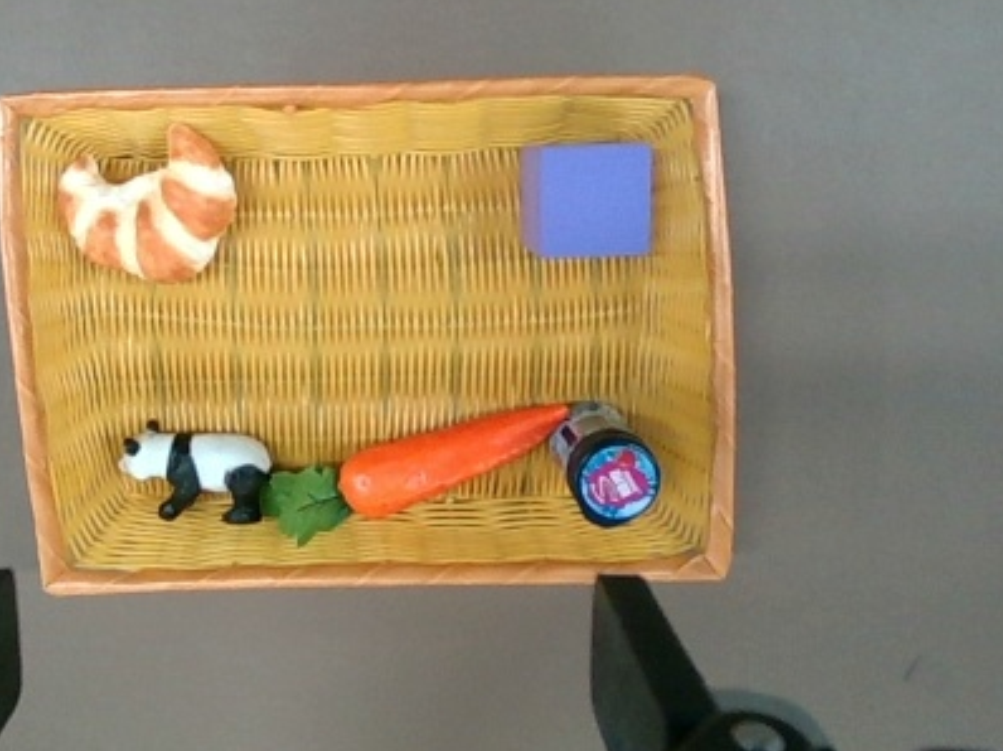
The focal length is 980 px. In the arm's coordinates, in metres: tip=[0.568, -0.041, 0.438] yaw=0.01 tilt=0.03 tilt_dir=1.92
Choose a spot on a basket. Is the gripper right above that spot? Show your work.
Basket: at (371, 303)
Where the gripper would land: (357, 322)
Error right in the picture: about 0.008 m
Error up in the picture: about 0.011 m
Picture right, in the arm's axes = (cos(yaw), sin(yaw)) = (cos(0.01), sin(0.01)) = (1.000, 0.010)
Picture up, in the arm's axes = (-sin(yaw), cos(yaw)) = (-0.010, 1.000)
Move = error right * picture right + error up * picture up = 0.008 * (1.000, 0.010) + 0.011 * (-0.010, 1.000) = (0.008, 0.011) m
Goal = tip + move = (0.568, -0.041) + (0.008, 0.011) = (0.576, -0.030) m
Length of the move = sqrt(0.008^2 + 0.011^2) = 0.014 m
Lined up (within 0.02 m)? 0.014 < 0.02, so yes
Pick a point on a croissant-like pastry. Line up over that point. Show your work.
Croissant-like pastry: at (152, 225)
Where the gripper would land: (357, 322)
Error right in the picture: about -0.113 m
Error up in the picture: about 0.061 m
Picture right, in the arm's axes = (cos(yaw), sin(yaw)) = (cos(0.01), sin(0.01)) = (1.000, 0.010)
Picture up, in the arm's axes = (-sin(yaw), cos(yaw)) = (-0.010, 1.000)
Move = error right * picture right + error up * picture up = -0.113 * (1.000, 0.010) + 0.061 * (-0.010, 1.000) = (-0.114, 0.060) m
Goal = tip + move = (0.568, -0.041) + (-0.114, 0.060) = (0.454, 0.019) m
Length of the move = sqrt((-0.114)^2 + 0.060^2) = 0.129 m
Already lined up (within 0.02 m)? 0.129 >= 0.02, so no
